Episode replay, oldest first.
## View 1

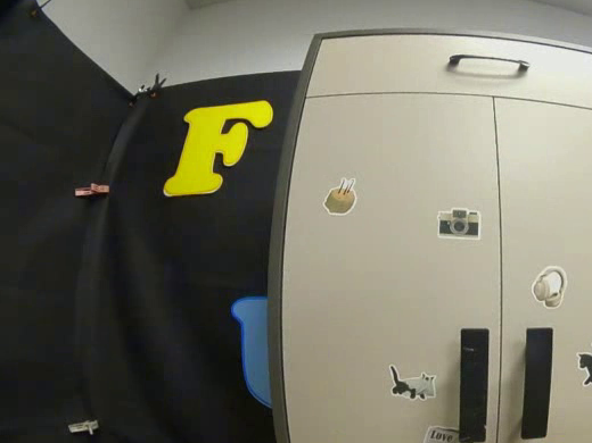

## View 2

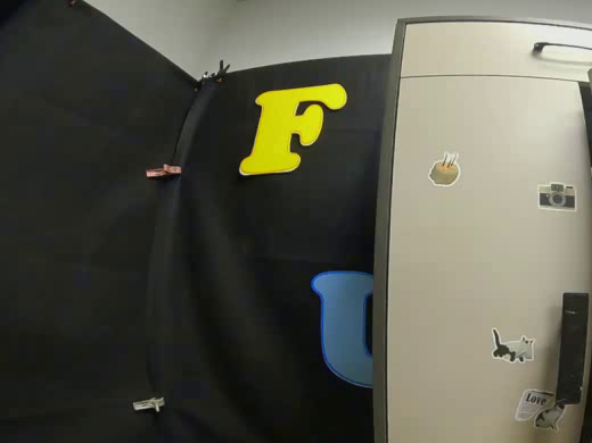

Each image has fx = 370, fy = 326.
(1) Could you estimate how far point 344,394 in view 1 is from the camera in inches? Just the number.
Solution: 14
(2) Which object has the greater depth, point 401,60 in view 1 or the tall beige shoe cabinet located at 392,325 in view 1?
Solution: point 401,60 in view 1
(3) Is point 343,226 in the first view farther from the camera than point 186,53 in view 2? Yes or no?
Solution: no
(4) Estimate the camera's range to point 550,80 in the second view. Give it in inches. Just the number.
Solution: 15
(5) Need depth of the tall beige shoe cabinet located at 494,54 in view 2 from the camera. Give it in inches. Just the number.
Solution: 17
